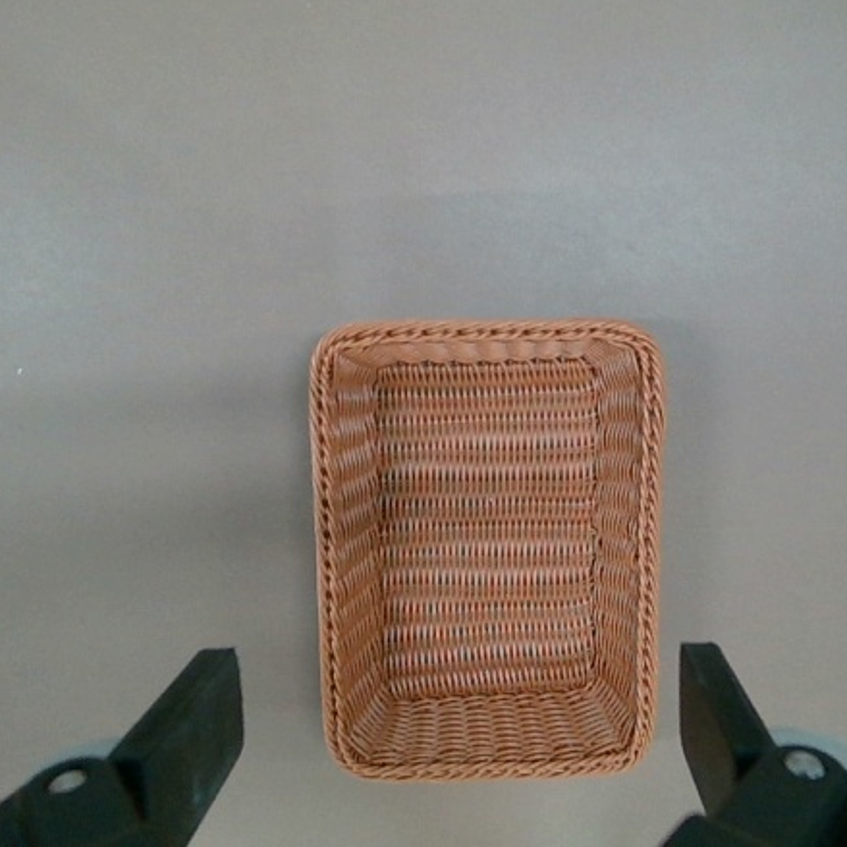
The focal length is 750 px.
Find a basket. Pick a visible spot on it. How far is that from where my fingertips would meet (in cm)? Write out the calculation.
Where the fingertips would meet: pixel (461, 658), depth ≈ 16.4 cm
Basket: pixel (487, 452), depth ≈ 56.6 cm
Forward = object depth - fingertip depth = 56.6 - 16.4 = 40.2 cm
Right of the fingertips ≈ -0.7 cm
Down from the fingertips ≈ -1.0 cm
Total distance = √(forward² + right² + down²) = √(40.2² + (-0.7)² + (-1.0)²) = 40.2 cm
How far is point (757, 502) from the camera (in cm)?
58.2
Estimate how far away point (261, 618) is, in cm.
58.2
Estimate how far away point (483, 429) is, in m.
0.564
